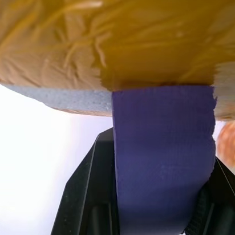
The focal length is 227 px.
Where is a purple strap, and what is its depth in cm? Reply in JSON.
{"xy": [164, 161], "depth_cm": 6.0}
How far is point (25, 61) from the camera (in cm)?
6.3
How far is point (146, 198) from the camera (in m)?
0.063
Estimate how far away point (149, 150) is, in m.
0.060
